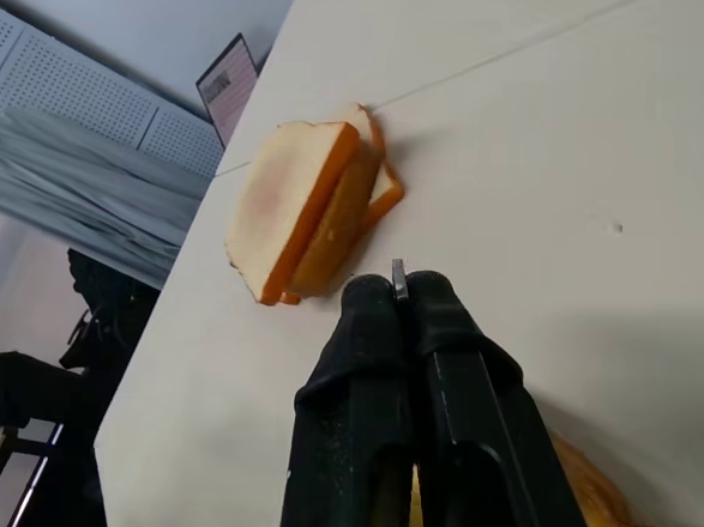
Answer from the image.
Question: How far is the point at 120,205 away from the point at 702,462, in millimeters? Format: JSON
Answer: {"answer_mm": 1295}

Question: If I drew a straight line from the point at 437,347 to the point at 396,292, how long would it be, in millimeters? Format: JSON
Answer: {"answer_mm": 22}

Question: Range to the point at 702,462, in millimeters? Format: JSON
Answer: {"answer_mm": 109}

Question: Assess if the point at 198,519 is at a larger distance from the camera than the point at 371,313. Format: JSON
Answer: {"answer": true}

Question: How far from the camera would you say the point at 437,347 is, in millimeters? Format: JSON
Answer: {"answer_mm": 67}

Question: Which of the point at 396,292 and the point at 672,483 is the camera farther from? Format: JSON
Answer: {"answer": "point at 672,483"}

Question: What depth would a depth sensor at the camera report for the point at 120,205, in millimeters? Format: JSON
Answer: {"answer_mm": 1199}

